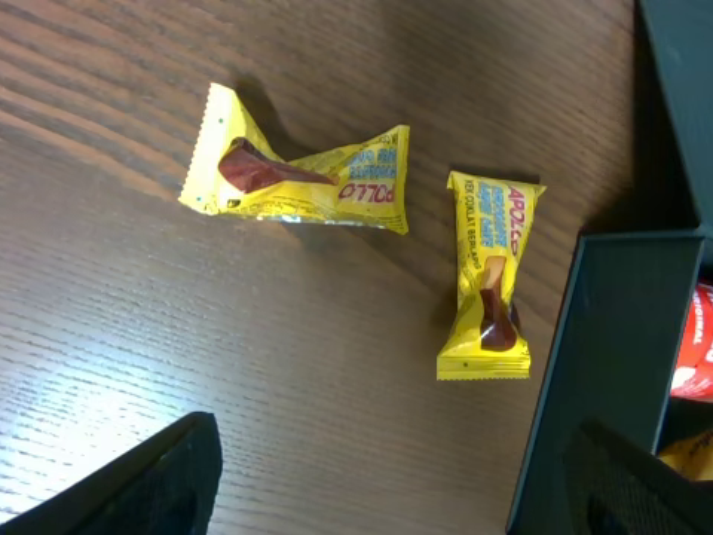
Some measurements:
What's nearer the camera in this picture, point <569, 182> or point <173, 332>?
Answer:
point <173, 332>
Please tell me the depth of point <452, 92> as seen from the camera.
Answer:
approximately 10.2 in
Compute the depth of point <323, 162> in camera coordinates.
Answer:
approximately 9.0 in
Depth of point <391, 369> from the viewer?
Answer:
approximately 10.1 in
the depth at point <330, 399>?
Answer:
approximately 9.8 in
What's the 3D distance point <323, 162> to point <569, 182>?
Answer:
approximately 5.9 in
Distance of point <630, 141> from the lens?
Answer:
approximately 11.2 in
